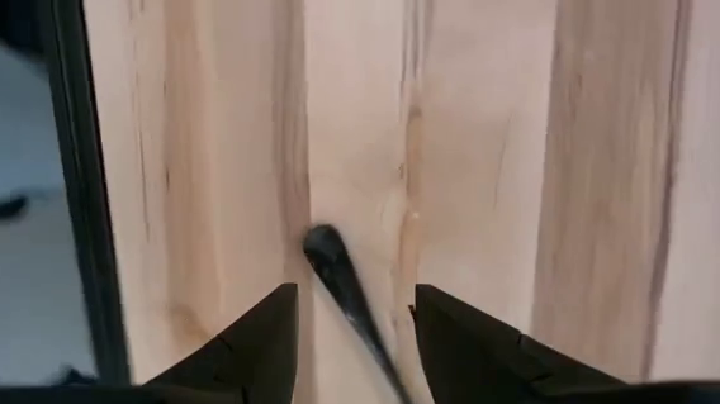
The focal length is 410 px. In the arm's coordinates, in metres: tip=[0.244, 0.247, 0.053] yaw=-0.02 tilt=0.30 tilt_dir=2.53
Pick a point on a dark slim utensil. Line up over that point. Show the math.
Dark slim utensil: at (327, 253)
Spot straight below the gripper: (387, 245)
Offset right in the picture ≈ -0.024 m
Offset up in the picture ≈ -0.004 m
Picture right, in the arm's axes = (cos(yaw), sin(yaw)) = (cos(-0.02), sin(-0.02)) = (1.000, -0.020)
Picture up, in the arm's axes = (-sin(yaw), cos(yaw)) = (0.020, 1.000)
Move = offset right * picture right + offset up * picture up = -0.024 * (1.000, -0.020) + (-0.004) * (0.020, 1.000) = (-0.024, -0.004) m
Goal = tip + move = (0.244, 0.247) + (-0.024, -0.004) = (0.220, 0.243) m
Distance to move = sqrt((-0.024)^2 + (-0.004)^2) = 0.024 m
Lined up to begin with (within 0.02 m)? 0.024 >= 0.02, so no
